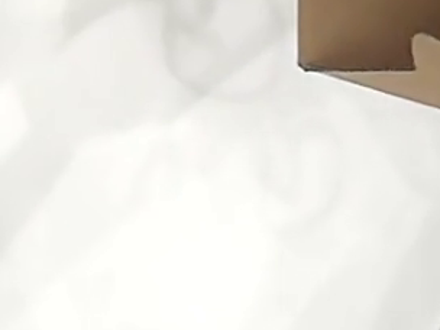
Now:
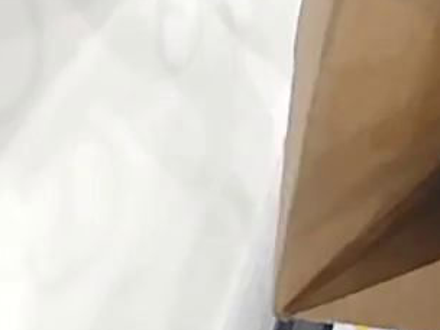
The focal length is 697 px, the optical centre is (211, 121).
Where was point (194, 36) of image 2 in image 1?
hidden
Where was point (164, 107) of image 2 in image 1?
[389, 114]
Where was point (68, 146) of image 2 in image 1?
[301, 135]
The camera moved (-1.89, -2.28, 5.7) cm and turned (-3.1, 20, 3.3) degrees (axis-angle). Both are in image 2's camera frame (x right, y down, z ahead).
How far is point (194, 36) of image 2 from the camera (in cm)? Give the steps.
Same point in image 1: hidden, so can't triangulate
Depth by eye ≈ 42.6 cm
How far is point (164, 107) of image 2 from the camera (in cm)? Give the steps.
Same point in image 1: (389, 114)
Lens distortion: small
Without the rotation = (389, 114) rotated by (3.1, -20, -3.3) degrees = (140, 74)
Disparity in y = 74 − 107 = -33 px
Pixels from centre = 74 − 121 = -47 px
Depth = (focal length × move down − pixels from centre × move ahead) ÷ disparity = (697 × (-2.28) − (-47) × 5.7) ÷ (-33) = (-1589.16 − (-267.9)) ÷ (-33) = -1321.26 ÷ (-33) = 40.0 cm
